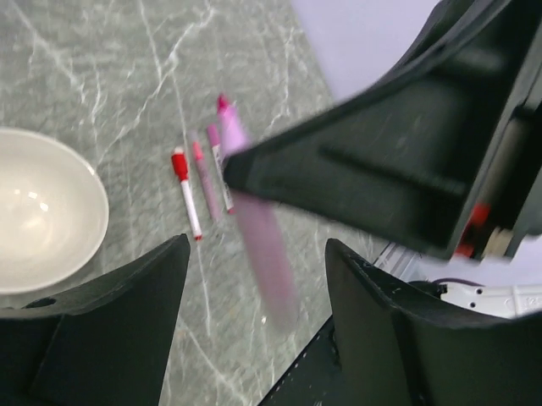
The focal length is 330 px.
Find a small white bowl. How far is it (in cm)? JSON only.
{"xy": [53, 198], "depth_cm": 27.8}
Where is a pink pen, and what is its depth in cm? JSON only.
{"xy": [198, 156], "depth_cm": 41.1}
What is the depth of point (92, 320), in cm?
7.1
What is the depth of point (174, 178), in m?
0.389
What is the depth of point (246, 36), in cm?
55.8
